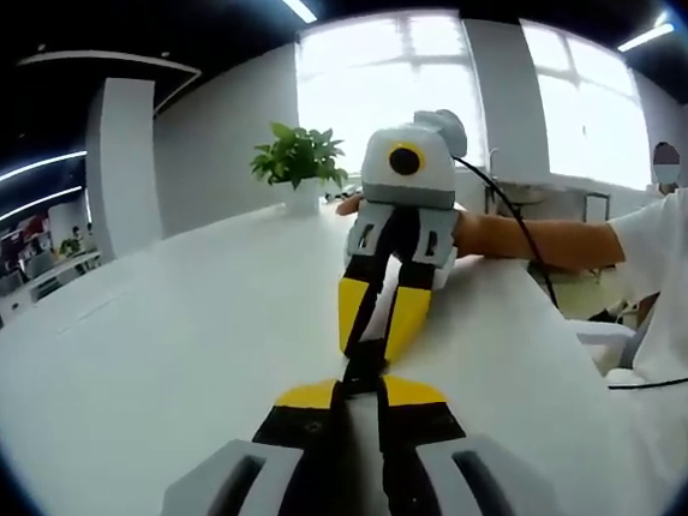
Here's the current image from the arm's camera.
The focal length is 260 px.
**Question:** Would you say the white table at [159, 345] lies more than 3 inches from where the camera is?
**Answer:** Yes.

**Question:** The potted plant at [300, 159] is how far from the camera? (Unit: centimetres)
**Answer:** The camera is 85.3 centimetres from the potted plant at [300, 159].

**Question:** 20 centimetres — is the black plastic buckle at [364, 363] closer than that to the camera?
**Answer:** Yes.

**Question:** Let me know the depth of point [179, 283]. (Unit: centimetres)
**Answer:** That's 29.4 centimetres.

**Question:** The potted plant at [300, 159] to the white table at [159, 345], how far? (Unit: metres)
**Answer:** I'd say 0.817 metres.

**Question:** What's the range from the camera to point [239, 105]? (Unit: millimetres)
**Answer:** I'd estimate 2180 millimetres.

